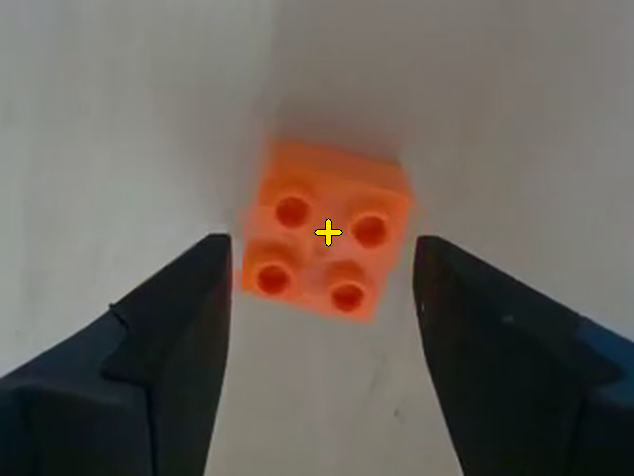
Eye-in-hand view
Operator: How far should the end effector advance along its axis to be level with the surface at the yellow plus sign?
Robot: 20 mm.
